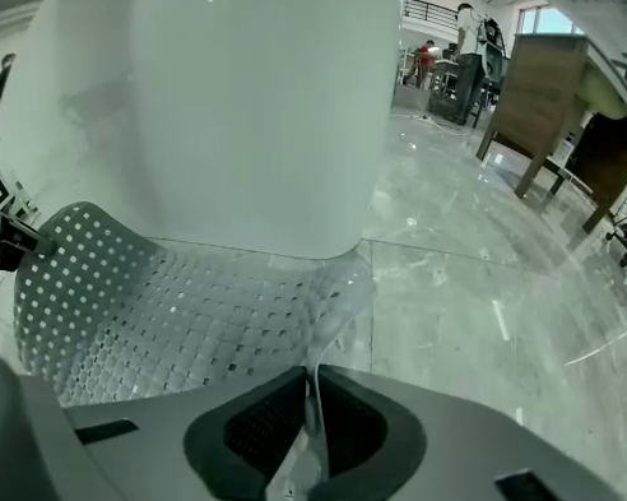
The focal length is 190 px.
- Tell me the distance between the camera and the spot at pixel (226, 240). Use centimetres.
= 33.8
- If I'm looking through this camera, how far away is the spot at pixel (472, 216)? Use centimetres.
= 44.8
- Who is nearer to the camera, the spot at pixel (368, 135) or the spot at pixel (292, 296)?
= spot at pixel (368, 135)
- What's the camera depth reading for the spot at pixel (323, 264)? Use centimetres.
= 32.4
